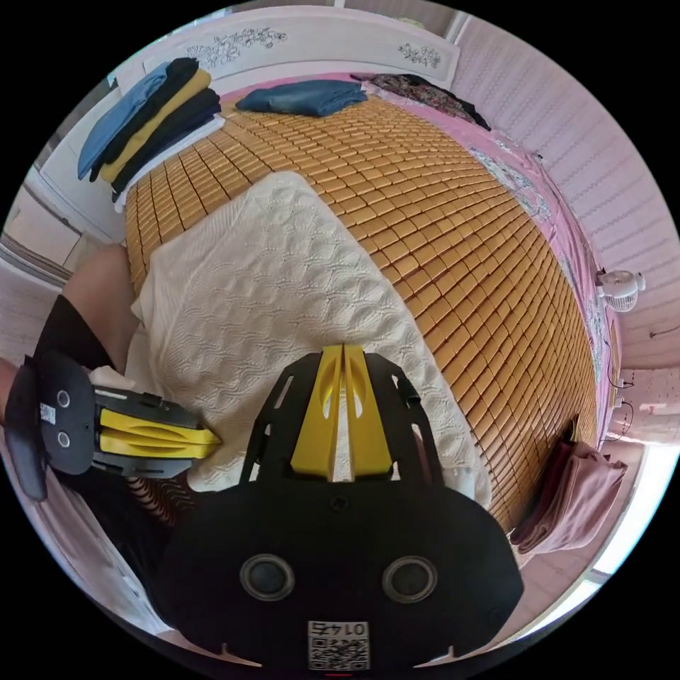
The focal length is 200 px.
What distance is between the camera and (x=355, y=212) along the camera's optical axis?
0.221 meters

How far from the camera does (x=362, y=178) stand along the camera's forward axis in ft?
0.772

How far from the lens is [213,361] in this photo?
17.6 centimetres

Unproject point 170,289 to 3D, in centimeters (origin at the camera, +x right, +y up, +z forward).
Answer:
(-19.8, 6.6, 17.4)

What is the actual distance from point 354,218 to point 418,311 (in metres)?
0.139

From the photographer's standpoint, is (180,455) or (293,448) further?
(180,455)

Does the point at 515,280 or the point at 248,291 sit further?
the point at 515,280

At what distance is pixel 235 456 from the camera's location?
0.479 feet

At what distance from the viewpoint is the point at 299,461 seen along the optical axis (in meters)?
0.059

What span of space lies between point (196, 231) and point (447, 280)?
32.0 cm

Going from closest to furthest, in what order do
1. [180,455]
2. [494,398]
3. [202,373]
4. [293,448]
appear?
[293,448] → [180,455] → [202,373] → [494,398]

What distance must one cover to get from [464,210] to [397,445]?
38.8 cm

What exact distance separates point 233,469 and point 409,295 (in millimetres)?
252

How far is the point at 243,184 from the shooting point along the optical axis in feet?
0.694

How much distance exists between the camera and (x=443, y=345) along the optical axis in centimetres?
21.3

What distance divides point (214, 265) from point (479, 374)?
0.336m

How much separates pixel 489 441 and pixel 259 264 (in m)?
0.351

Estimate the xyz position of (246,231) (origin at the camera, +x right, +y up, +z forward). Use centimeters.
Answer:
(-10.5, 12.5, 18.2)

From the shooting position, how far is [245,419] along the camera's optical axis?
0.165 m

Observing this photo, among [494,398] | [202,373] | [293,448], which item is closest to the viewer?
[293,448]

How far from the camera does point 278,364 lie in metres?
0.174

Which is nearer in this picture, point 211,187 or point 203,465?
point 203,465

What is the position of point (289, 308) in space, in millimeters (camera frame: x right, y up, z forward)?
(-48, 35, 178)
